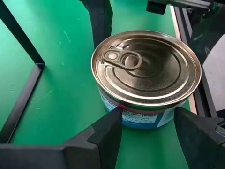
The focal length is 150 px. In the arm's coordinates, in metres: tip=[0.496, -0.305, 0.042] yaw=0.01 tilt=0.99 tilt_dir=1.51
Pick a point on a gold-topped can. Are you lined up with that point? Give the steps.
Gold-topped can: at (146, 75)
Where the gripper would land if lowered vertically: (148, 112)
Gap right in the picture ≈ -0.004 m
Gap up in the picture ≈ 0.018 m
Picture right, in the arm's axes = (cos(yaw), sin(yaw)) = (cos(0.01), sin(0.01)) = (1.000, 0.010)
Picture up, in the arm's axes = (-sin(yaw), cos(yaw)) = (-0.010, 1.000)
Move = gap right × picture right + gap up × picture up = -0.004 × (1.000, 0.010) + 0.018 × (-0.010, 1.000) = (-0.004, 0.018) m
Goal = tip + move = (0.496, -0.305) + (-0.004, 0.018) = (0.492, -0.287) m
Length of the move = √((-0.004)² + 0.018²) = 0.018 m
Lined up (within 0.02 m)? 0.018 < 0.02, so yes
